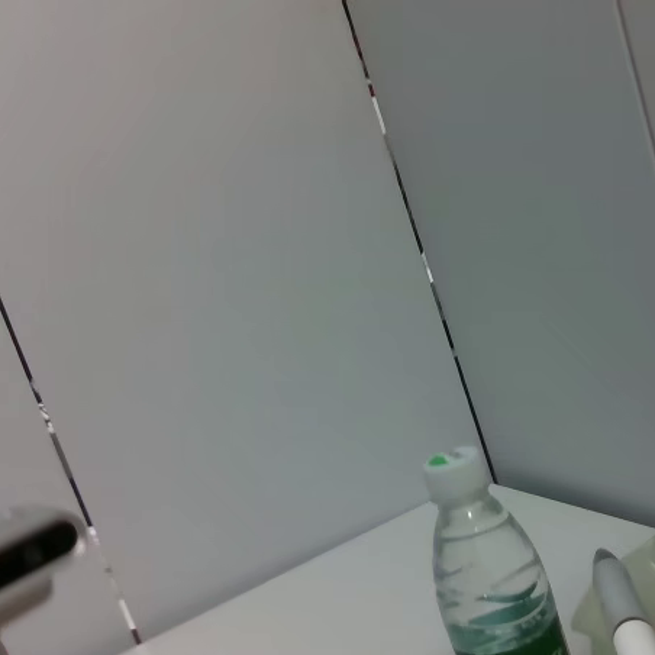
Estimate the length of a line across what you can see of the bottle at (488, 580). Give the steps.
Actual size ≈ 5.7 cm
Edges: (436, 596), (542, 565)
Apparent size = √((542 - 436)² + (596 - 565)²) = 110 px
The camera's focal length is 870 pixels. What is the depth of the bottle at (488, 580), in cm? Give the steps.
Depth = focal length · actual size / apparent size = 870 · 5.7 / 110 = 45.1 cm
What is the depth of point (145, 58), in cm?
80.3
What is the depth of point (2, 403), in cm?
76.7
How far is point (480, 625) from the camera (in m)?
0.442
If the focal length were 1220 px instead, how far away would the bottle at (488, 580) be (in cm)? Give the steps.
Depth = focal length · actual size / apparent size = 1220 · 5.7 / 110 = 63.2 cm
